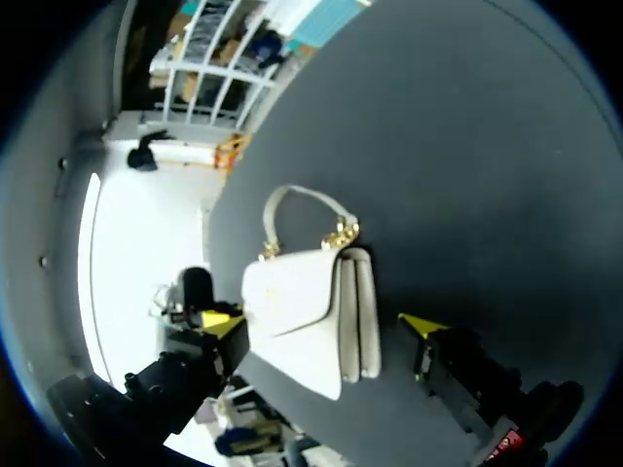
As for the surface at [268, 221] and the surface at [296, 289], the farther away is the surface at [268, 221].
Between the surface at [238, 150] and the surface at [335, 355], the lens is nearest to the surface at [335, 355].
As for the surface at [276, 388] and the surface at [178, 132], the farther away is the surface at [178, 132].
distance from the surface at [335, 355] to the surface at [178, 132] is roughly 372.6 cm
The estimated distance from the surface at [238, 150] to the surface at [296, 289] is 343.5 cm.
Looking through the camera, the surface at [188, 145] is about 247.1 cm away.
